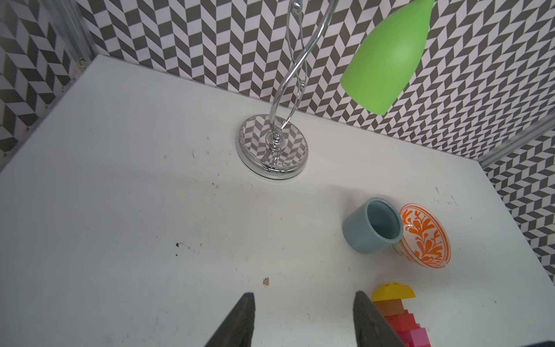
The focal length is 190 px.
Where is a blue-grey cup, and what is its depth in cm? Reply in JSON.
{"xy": [367, 227], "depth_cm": 30.6}
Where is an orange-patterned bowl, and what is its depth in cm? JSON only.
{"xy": [423, 246], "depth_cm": 39.4}
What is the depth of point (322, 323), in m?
0.280
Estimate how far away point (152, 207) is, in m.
0.277
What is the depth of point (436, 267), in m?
0.330
